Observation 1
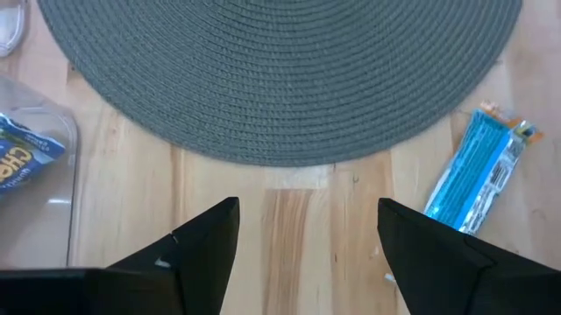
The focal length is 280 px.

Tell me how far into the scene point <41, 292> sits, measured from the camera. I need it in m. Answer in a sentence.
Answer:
Relative to the camera, point <41, 292> sits at a depth of 0.035 m.
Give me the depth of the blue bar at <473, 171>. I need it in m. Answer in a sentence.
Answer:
The z-distance from the camera to the blue bar at <473, 171> is 0.179 m.
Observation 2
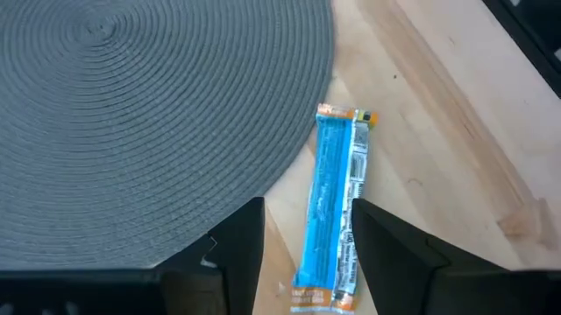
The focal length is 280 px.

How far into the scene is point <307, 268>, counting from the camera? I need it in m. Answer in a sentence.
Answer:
Point <307, 268> sits 0.175 m from the camera.
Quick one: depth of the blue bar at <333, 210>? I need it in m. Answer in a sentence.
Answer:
In this image, the depth of the blue bar at <333, 210> is roughly 0.179 m.
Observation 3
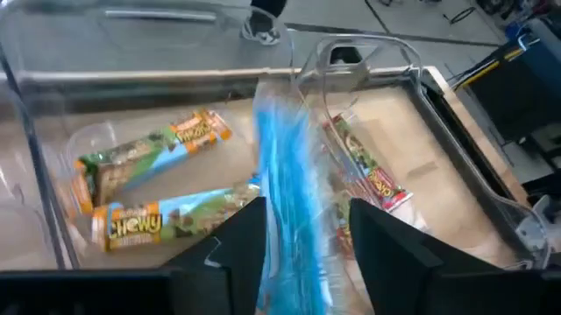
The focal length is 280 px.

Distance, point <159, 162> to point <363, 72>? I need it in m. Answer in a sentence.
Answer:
As the crow flies, point <159, 162> to point <363, 72> is 0.312 m.
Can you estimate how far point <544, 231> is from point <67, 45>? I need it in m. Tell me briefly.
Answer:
Straight-line distance, point <67, 45> to point <544, 231>: 0.646 m.
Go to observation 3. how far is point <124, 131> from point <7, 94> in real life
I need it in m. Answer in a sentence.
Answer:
A straight line from point <7, 94> to point <124, 131> would be 0.076 m long.
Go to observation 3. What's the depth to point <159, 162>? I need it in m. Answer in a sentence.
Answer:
The camera sees point <159, 162> at a depth of 0.221 m.
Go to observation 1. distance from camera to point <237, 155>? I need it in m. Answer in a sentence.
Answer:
The depth at point <237, 155> is 0.187 m.
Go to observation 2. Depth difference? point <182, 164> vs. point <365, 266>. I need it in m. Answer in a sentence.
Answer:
Relative to the camera, point <182, 164> is deeper than point <365, 266> by 0.105 m.
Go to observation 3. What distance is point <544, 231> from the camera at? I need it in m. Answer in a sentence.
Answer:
From the look of it, point <544, 231> is 0.429 m from the camera.
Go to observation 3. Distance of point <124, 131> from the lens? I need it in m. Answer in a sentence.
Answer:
Point <124, 131> appears at a camera distance of 0.234 m.
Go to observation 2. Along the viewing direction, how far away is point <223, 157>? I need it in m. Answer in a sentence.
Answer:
The estimated depth of point <223, 157> from the camera is 0.199 m.
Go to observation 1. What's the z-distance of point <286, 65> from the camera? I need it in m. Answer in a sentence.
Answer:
Relative to the camera, point <286, 65> sits at a depth of 0.196 m.
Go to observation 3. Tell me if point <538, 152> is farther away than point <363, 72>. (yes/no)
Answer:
yes
